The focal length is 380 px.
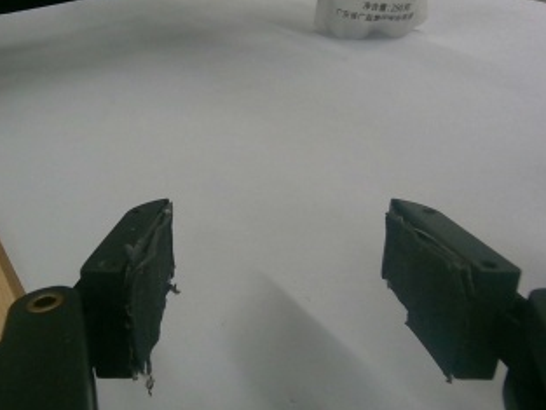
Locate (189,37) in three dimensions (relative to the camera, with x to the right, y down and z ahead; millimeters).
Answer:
(-67, -134, 299)

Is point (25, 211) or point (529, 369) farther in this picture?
point (25, 211)

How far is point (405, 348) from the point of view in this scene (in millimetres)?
130

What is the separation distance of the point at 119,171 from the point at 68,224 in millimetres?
37

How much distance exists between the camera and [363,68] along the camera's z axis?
0.27 metres

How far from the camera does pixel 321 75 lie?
0.863ft

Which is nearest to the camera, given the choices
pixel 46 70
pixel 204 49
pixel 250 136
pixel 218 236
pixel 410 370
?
pixel 410 370

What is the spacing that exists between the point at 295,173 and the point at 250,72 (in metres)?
0.11

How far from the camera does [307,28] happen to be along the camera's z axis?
0.32 meters

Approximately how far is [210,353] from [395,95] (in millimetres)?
200

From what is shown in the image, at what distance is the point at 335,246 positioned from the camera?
15.8 cm

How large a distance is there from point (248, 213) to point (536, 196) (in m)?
0.14

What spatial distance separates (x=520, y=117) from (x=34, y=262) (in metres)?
0.27

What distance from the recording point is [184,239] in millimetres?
155

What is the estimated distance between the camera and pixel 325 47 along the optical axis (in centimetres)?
29.5

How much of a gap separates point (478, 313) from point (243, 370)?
0.07m

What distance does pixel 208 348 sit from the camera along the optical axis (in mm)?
125

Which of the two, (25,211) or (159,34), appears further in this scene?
(159,34)

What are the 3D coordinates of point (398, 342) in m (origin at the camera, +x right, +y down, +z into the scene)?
(0.042, 0.047, 0.131)

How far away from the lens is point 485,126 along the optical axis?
8.99 inches

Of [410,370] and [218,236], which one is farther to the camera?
[218,236]

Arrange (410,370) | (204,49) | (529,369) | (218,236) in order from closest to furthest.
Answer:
(529,369)
(410,370)
(218,236)
(204,49)

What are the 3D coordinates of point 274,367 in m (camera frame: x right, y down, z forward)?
(0.000, 0.052, 0.122)
